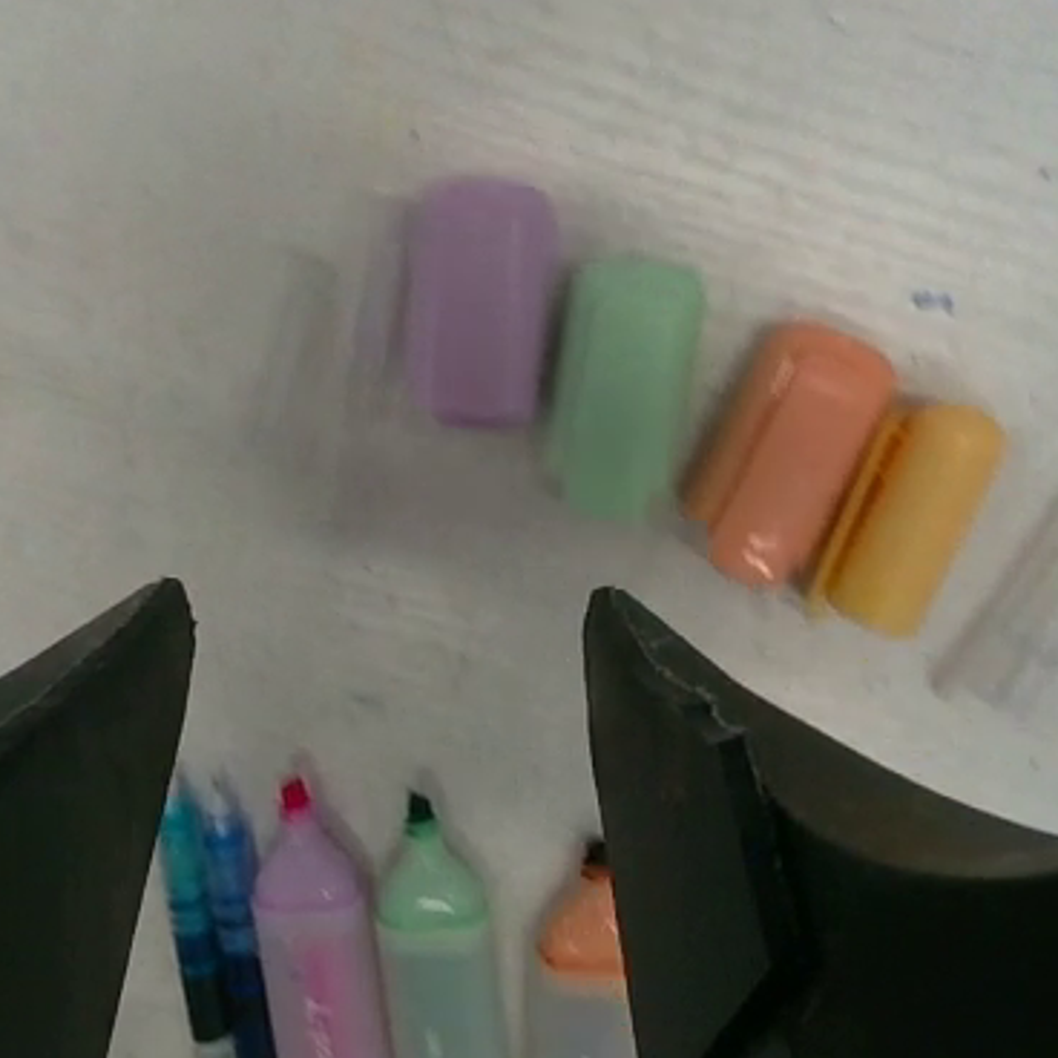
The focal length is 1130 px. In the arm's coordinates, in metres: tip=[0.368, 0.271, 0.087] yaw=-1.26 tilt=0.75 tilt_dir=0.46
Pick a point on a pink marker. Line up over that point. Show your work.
Pink marker: at (306, 898)
Spot straight below the gripper: (451, 522)
Error right in the picture ≈ -0.029 m
Error up in the picture ≈ -0.076 m
Picture right, in the arm's axes = (cos(yaw), sin(yaw)) = (cos(-1.26), sin(-1.26)) = (0.306, -0.952)
Picture up, in the arm's axes = (-sin(yaw), cos(yaw)) = (0.952, 0.306)
Move = error right × picture right + error up × picture up = -0.029 × (0.306, -0.952) + (-0.076) × (0.952, 0.306) = (-0.081, 0.004) m
Target = tip + move = (0.368, 0.271) + (-0.081, 0.004) = (0.287, 0.275) m
Length of the move = √((-0.081)² + 0.004²) = 0.081 m
Lined up before the move (within 0.02 m)? 0.081 ≥ 0.02, so no
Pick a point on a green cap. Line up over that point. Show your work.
Green cap: at (633, 314)
Spot straight below the gripper: (451, 522)
Error right in the picture ≈ 0.032 m
Error up in the picture ≈ 0.039 m
Picture right, in the arm's axes = (cos(yaw), sin(yaw)) = (cos(-1.26), sin(-1.26)) = (0.306, -0.952)
Picture up, in the arm's axes = (-sin(yaw), cos(yaw)) = (0.952, 0.306)
Move = error right × picture right + error up × picture up = 0.032 × (0.306, -0.952) + 0.039 × (0.952, 0.306) = (0.047, -0.019) m
Target = tip + move = (0.368, 0.271) + (0.047, -0.019) = (0.415, 0.252) m
Length of the move = √(0.047² + (-0.019)²) = 0.051 m
Lined up before the move (within 0.02 m)? 0.051 ≥ 0.02, so no
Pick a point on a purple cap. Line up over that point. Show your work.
Purple cap: at (484, 231)
Spot straight below the gripper: (451, 522)
Error right in the picture ≈ 0.008 m
Error up in the picture ≈ 0.053 m
Picture right, in the arm's axes = (cos(yaw), sin(yaw)) = (cos(-1.26), sin(-1.26)) = (0.306, -0.952)
Picture up, in the arm's axes = (-sin(yaw), cos(yaw)) = (0.952, 0.306)
Move = error right × picture right + error up × picture up = 0.008 × (0.306, -0.952) + 0.053 × (0.952, 0.306) = (0.053, 0.009) m
Target = tip + move = (0.368, 0.271) + (0.053, 0.009) = (0.421, 0.280) m
Length of the move = √(0.053² + 0.009²) = 0.054 m
Lined up before the move (within 0.02 m)? 0.054 ≥ 0.02, so no
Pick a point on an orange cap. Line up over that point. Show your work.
Orange cap: at (771, 472)
Spot straight below the gripper: (451, 522)
Error right in the picture ≈ 0.057 m
Error up in the picture ≈ 0.013 m
Picture right, in the arm's axes = (cos(yaw), sin(yaw)) = (cos(-1.26), sin(-1.26)) = (0.306, -0.952)
Picture up, in the arm's axes = (-sin(yaw), cos(yaw)) = (0.952, 0.306)
Move = error right × picture right + error up × picture up = 0.057 × (0.306, -0.952) + 0.013 × (0.952, 0.306) = (0.030, -0.050) m
Target = tip + move = (0.368, 0.271) + (0.030, -0.050) = (0.398, 0.221) m
Length of the move = √(0.030² + (-0.050)²) = 0.058 m
Lined up before the move (within 0.02 m)? 0.058 ≥ 0.02, so no
